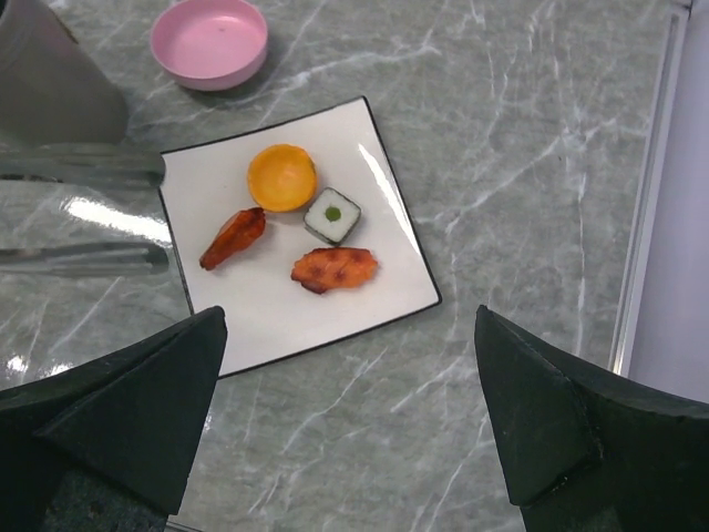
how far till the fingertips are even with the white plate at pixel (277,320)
0.128 metres.

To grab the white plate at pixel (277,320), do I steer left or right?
Left.

